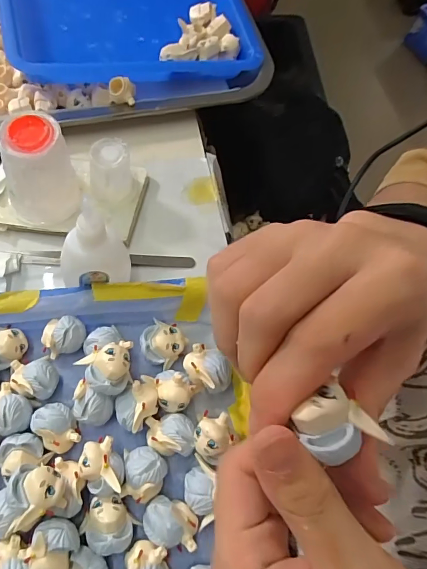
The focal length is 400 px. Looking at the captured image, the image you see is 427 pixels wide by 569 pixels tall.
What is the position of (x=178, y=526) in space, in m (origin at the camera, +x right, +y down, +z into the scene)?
(-0.020, 0.124, 0.197)

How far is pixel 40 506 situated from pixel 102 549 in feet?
0.134

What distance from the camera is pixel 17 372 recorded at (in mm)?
214

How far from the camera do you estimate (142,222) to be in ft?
0.986

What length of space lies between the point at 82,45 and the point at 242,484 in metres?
0.363

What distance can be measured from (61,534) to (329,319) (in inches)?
6.25

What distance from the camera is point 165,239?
299 mm

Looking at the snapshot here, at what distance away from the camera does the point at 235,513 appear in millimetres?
141

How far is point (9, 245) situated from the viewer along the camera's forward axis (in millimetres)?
270

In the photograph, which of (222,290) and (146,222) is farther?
(146,222)

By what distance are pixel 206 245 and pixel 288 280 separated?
6.45 inches

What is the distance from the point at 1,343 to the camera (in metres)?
0.215

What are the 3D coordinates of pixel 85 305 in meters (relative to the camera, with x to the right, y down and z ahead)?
(-0.083, 0.014, 0.236)

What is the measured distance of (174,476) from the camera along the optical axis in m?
0.228

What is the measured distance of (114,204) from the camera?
11.44 inches

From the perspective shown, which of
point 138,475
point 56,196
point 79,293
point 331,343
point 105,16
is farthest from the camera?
point 105,16

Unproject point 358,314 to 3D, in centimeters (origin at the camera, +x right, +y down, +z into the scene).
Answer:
(4.2, 1.0, 13.9)

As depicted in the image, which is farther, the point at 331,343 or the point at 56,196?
the point at 56,196

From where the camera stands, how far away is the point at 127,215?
294mm

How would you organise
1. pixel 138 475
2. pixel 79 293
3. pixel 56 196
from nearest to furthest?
pixel 138 475 → pixel 79 293 → pixel 56 196

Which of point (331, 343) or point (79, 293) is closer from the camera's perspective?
point (331, 343)

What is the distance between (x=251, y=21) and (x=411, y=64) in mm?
1396

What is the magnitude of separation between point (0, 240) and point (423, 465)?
0.288 metres
